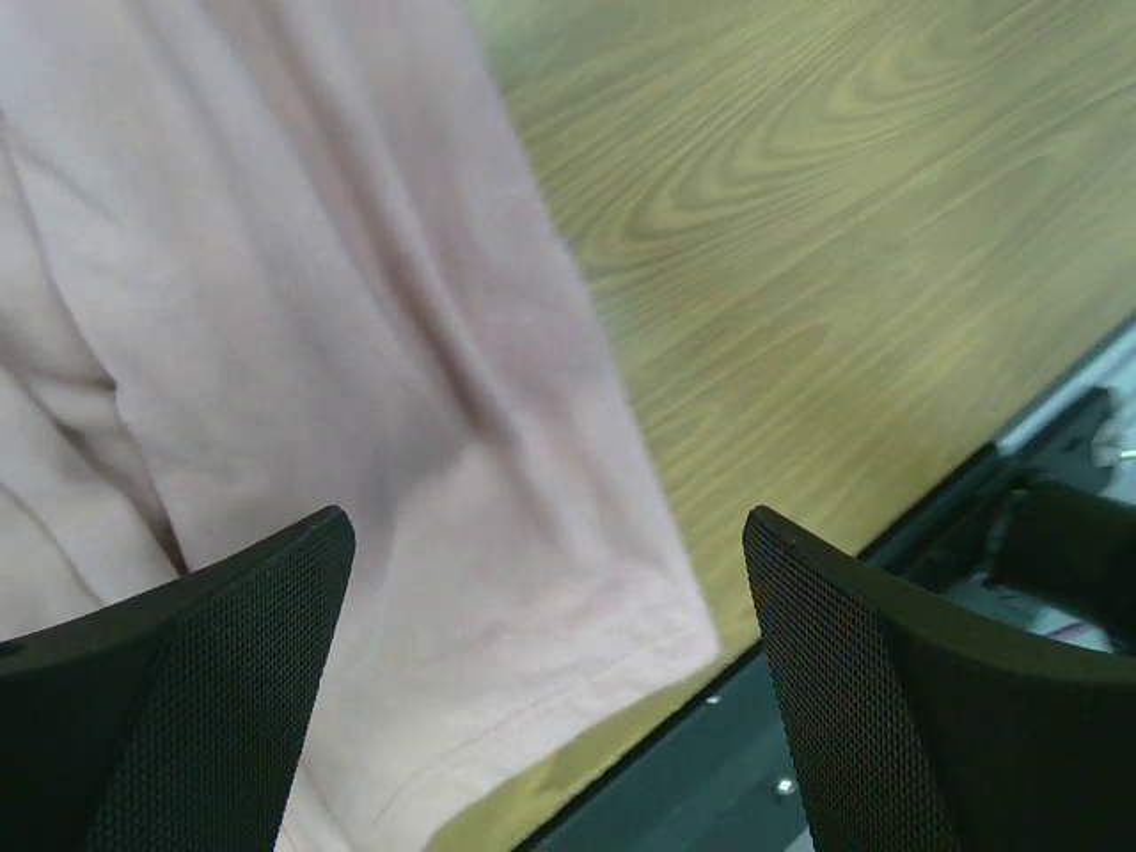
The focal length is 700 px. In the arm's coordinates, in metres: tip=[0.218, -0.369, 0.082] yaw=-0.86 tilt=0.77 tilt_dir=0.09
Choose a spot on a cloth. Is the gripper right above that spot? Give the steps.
Cloth: pixel (293, 293)
Going straight down, the gripper lands at: (438, 443)
Gap right in the image ≈ -0.036 m
Gap up in the image ≈ 0.046 m
Image right, in the arm's axes = (cos(yaw), sin(yaw)) = (cos(-0.86), sin(-0.86)) = (0.652, -0.758)
Image up, in the arm's axes = (-sin(yaw), cos(yaw)) = (0.758, 0.652)
Move = gap right × image right + gap up × image up = -0.036 × (0.652, -0.758) + 0.046 × (0.758, 0.652) = (0.011, 0.057) m
Target = tip + move = (0.218, -0.369) + (0.011, 0.057) = (0.229, -0.312) m
Length of the move = √(0.011² + 0.057²) = 0.058 m
Lined up (within 0.02 m)? 0.058 ≥ 0.02, so no
